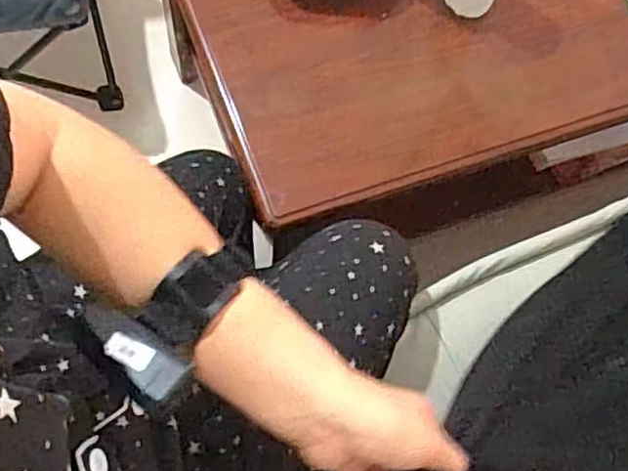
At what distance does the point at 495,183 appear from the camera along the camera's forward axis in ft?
3.366

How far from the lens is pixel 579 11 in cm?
78.9

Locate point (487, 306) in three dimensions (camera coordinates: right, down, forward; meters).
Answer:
(0.187, 0.079, 0.722)

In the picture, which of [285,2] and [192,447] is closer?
[192,447]

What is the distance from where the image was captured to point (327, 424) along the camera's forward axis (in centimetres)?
35.8

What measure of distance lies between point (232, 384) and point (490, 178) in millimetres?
746

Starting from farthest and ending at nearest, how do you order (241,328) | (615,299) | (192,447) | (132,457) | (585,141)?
(585,141)
(615,299)
(192,447)
(132,457)
(241,328)

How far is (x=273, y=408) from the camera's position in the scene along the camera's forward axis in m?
0.357

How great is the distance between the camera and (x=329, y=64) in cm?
72.8

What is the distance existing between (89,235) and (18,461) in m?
0.150

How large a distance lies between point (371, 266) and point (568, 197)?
58.4cm

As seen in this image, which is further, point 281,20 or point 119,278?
point 281,20

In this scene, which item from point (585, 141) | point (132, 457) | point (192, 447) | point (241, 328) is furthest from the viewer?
point (585, 141)

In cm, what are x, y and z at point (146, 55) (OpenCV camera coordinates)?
(-30.3, -32.0, 123.5)

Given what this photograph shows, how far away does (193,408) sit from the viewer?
0.522 meters

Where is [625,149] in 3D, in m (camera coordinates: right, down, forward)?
(0.479, -0.127, 1.058)

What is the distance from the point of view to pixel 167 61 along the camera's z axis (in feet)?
4.043

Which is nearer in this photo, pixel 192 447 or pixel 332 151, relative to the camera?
pixel 192 447

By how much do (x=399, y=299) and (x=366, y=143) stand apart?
0.604 ft

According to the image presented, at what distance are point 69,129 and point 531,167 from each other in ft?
2.643

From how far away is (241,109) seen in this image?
69.6 centimetres

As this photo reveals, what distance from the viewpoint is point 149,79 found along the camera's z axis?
1261 millimetres

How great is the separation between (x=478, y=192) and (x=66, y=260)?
0.758 metres
